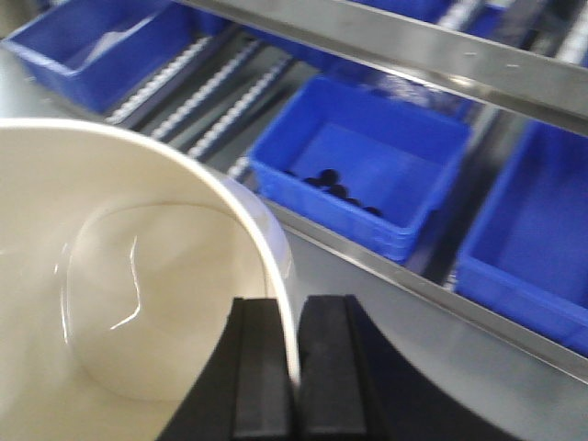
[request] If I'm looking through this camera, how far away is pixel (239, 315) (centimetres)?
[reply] 11.0 cm
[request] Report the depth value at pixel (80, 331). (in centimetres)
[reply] 20.6 cm
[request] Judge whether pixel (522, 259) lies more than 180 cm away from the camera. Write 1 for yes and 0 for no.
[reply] 0
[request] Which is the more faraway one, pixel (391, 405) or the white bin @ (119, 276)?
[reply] the white bin @ (119, 276)
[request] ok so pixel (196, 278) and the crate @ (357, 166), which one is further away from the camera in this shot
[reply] the crate @ (357, 166)
